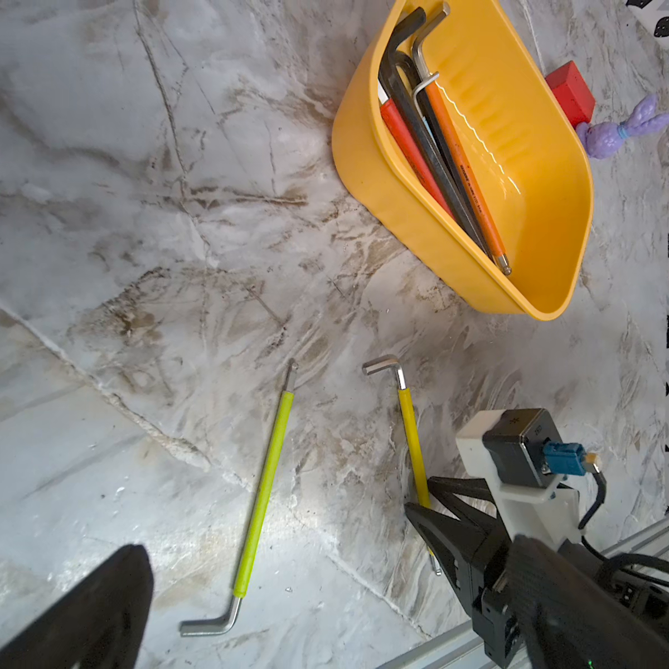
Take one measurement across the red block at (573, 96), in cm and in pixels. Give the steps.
Actual span ≈ 6.1 cm
Opposite edges: (558, 68), (587, 121)
Span in the image = √((587 − 558)² + (121 − 68)²) = 60 px
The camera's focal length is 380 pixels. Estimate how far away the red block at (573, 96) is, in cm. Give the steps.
Distance = focal length × actual span / span in the image = 380 × 6.1 / 60 = 38.6 cm
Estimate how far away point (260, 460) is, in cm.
24.4
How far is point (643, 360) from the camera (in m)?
0.557
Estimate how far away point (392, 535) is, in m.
0.303
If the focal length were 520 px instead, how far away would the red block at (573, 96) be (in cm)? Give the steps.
Distance = focal length × actual span / span in the image = 520 × 6.1 / 60 = 52.9 cm
